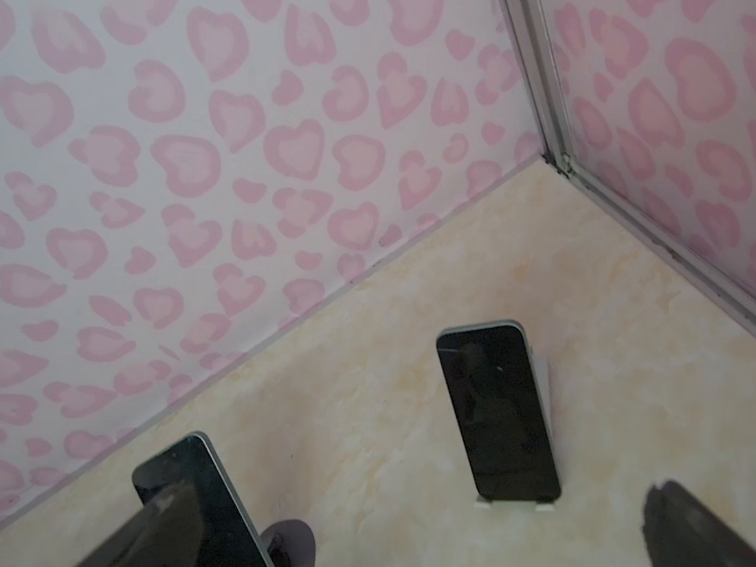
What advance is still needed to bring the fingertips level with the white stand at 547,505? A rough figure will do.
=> 7 inches.
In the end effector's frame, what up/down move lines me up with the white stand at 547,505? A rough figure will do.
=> Down: 10 inches.
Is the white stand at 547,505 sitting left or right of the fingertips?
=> Right.
